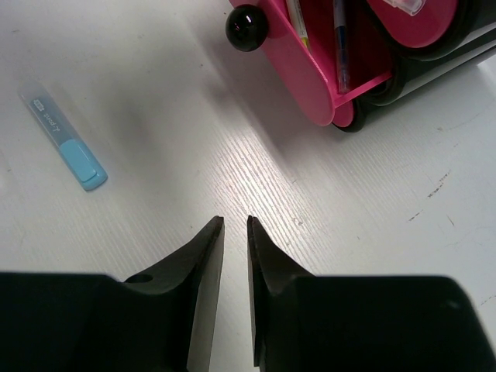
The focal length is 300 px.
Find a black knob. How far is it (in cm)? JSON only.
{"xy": [246, 25], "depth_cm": 20.8}
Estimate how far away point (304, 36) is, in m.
0.231
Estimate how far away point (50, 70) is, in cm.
29.7
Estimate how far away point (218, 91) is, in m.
0.306
